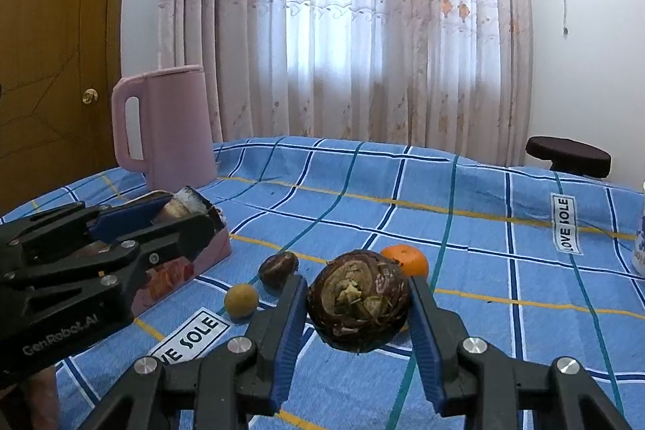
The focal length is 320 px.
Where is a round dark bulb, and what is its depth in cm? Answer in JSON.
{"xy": [358, 301], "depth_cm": 9.9}
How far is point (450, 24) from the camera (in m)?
1.55
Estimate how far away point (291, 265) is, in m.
0.27
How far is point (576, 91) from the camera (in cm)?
187.8
